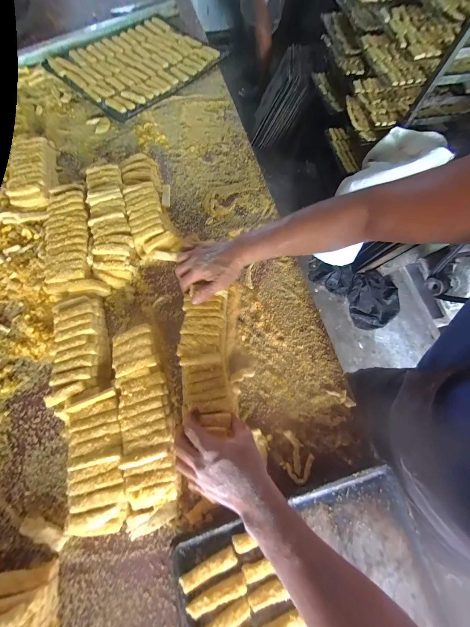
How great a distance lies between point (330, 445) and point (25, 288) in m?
0.639

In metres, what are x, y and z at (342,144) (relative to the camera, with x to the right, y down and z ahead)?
(0.557, -0.876, 1.209)

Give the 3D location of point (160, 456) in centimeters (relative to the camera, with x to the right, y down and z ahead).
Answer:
(-10.8, 20.8, 34.1)

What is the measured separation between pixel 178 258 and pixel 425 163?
1.003 metres

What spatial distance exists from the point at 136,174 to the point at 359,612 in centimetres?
76.3

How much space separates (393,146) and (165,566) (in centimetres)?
148.2

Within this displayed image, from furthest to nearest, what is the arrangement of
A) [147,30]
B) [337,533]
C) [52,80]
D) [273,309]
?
[147,30] > [52,80] > [273,309] > [337,533]

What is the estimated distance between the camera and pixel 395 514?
1.111 feet

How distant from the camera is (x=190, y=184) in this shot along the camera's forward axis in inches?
22.68

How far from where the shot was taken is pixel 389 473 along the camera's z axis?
0.352 metres

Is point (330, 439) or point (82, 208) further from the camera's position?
point (82, 208)

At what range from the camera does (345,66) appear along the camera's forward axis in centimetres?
108.1

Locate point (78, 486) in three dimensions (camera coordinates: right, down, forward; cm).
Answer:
(-22.0, 24.3, 32.7)

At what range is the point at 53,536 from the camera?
0.332 metres

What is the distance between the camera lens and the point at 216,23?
72.85 inches

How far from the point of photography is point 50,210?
0.482 metres

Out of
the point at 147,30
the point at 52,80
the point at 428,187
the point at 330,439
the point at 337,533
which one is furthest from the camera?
the point at 147,30

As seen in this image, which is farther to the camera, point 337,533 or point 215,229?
point 215,229

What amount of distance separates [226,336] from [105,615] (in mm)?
417

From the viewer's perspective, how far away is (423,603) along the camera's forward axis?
0.315 metres

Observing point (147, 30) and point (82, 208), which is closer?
point (82, 208)

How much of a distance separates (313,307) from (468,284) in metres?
0.912

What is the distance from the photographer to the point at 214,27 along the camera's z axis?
1874 millimetres
